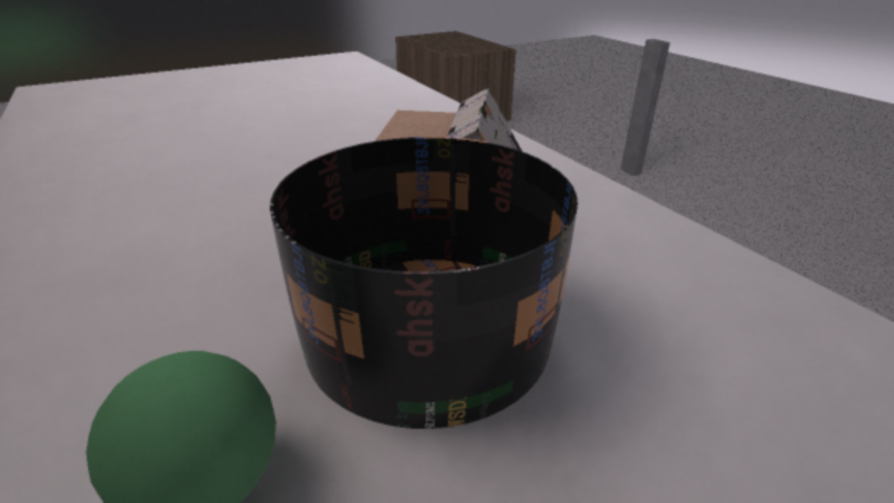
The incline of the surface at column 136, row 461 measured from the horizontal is 50°.
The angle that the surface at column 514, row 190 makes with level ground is 89°.
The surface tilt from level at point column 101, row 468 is 64°.
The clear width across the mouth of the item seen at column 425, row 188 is 148mm.
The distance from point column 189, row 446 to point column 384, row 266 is 200mm.
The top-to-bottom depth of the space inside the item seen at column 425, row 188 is 90mm.
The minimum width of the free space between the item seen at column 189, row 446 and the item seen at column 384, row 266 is 30mm.
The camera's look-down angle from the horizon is 32°.
